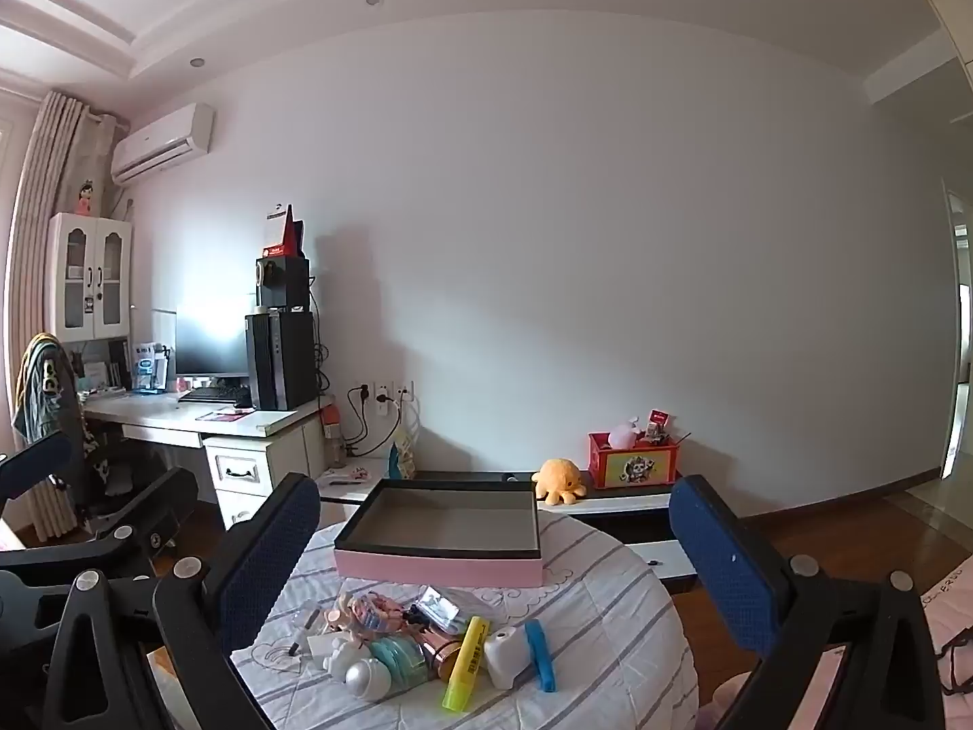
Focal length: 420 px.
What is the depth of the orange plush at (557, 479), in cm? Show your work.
Actual size ≈ 14.9 cm
Edges: (553, 459), (562, 499)
Apparent size = √((562 − 553)² + (499 − 459)²) = 41 px
Depth = focal length × actual size ÷ apparent size = 420 × 14.9 ÷ 41 = 152.6 cm
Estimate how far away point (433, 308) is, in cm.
170.6
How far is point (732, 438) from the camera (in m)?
1.674
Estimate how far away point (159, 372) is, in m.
1.774
